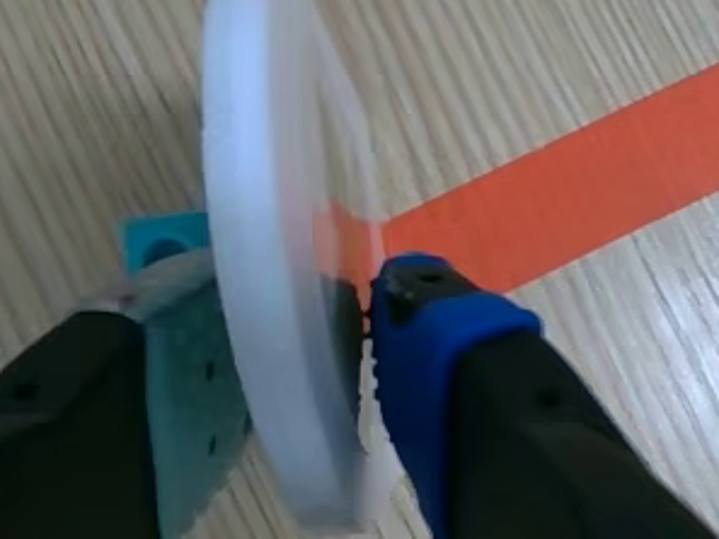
**Question:** Tell me the distance from the viewpoint to the white leaf disc near (272, 151).
**Answer:** 89 mm.

**Question:** Is the surface at (260, 513) farther from the camera than the surface at (366, 484), or is it the other way around?
**Answer:** The surface at (260, 513).

**Question:** How much extra distance from the camera does the surface at (526, 136) have compared with the surface at (233, 90)?
**Answer:** 78 mm.

**Question:** Relative to the camera, is the surface at (160, 37) farther off than the surface at (105, 501)?
**Answer:** Yes.

